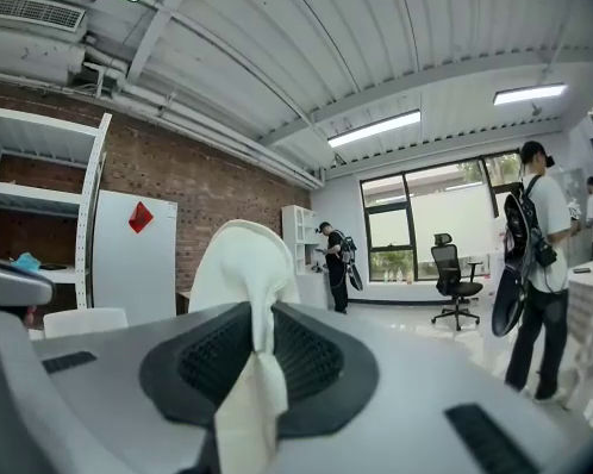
How far away from the viewer does the surface at x=360, y=66 sit?

In camera coordinates, the surface at x=360, y=66 has a depth of 129 cm.

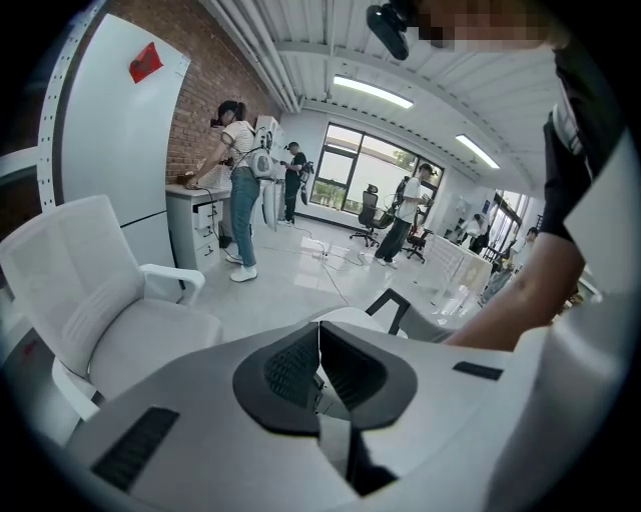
How far away from the viewer does the surface at x=271, y=311 sit?

In camera coordinates, the surface at x=271, y=311 has a depth of 106 cm.

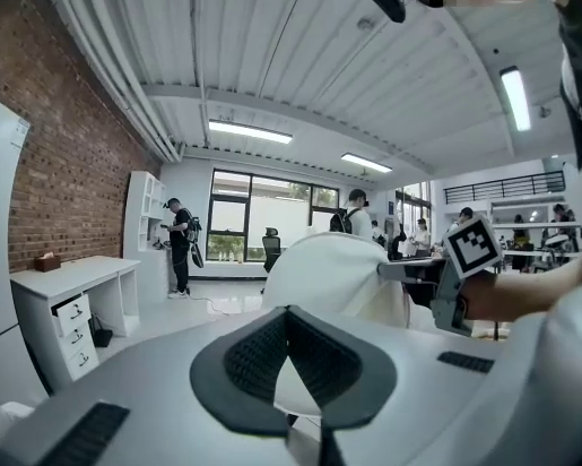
How far away from the viewer does the surface at x=188, y=233 sit?

In camera coordinates, the surface at x=188, y=233 has a depth of 228 cm.

